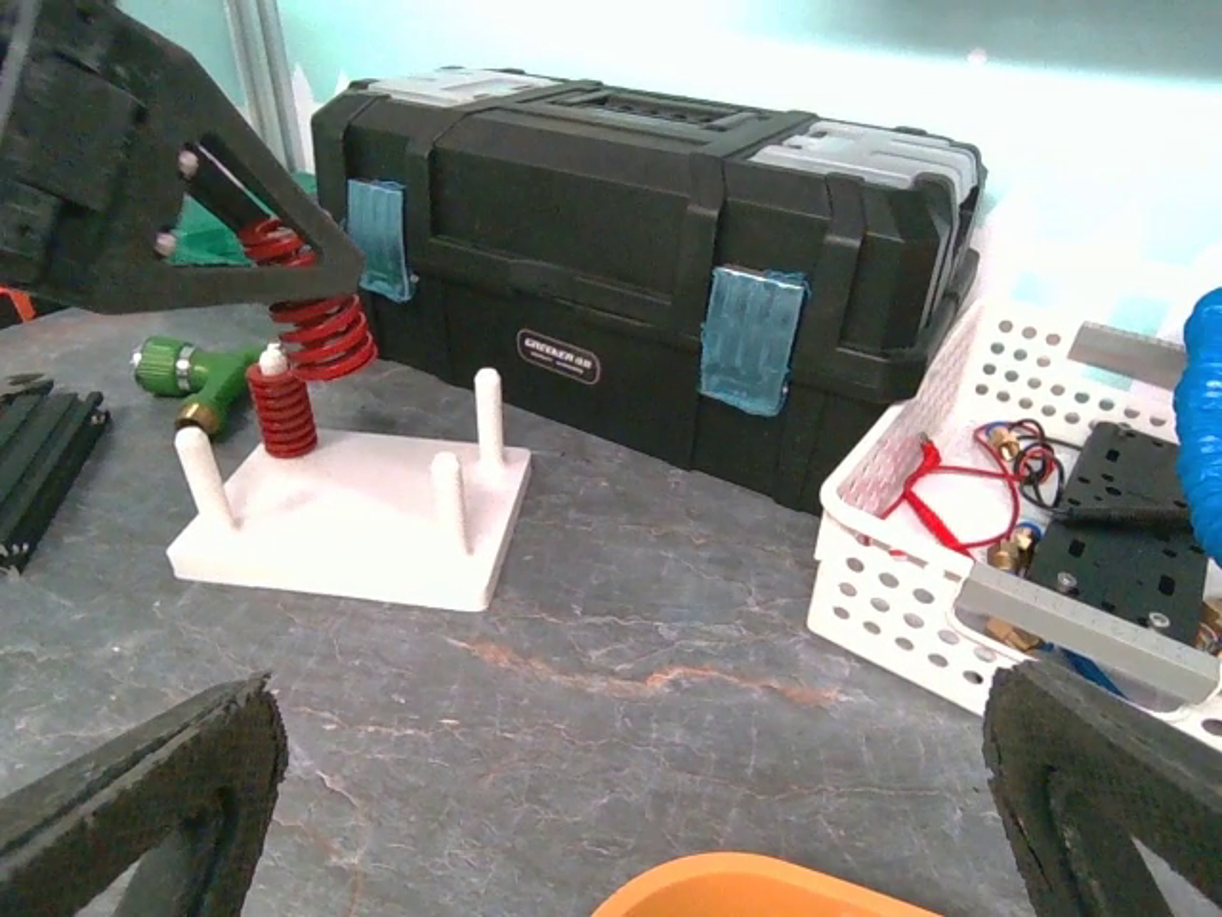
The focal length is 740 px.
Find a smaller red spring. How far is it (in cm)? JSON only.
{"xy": [281, 396], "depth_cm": 39.7}
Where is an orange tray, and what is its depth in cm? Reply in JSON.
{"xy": [711, 883], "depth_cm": 19.2}
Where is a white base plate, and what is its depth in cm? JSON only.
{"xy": [337, 520], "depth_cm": 37.8}
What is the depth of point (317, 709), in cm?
30.3
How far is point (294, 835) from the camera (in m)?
0.260
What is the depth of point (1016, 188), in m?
0.461
